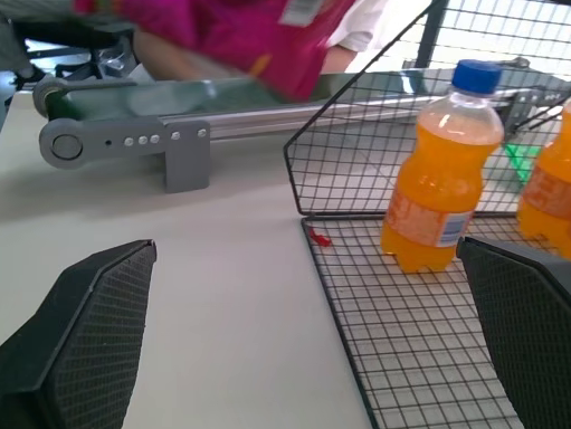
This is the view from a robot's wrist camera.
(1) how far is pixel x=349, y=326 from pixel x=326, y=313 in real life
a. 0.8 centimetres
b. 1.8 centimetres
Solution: b
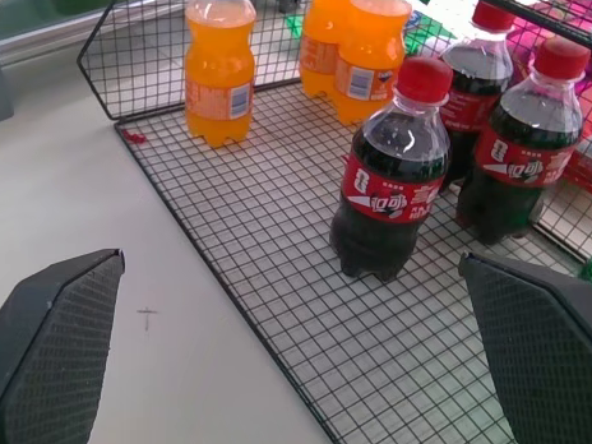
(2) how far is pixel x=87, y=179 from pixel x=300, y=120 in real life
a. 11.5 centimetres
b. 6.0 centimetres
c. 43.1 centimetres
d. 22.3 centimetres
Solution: d
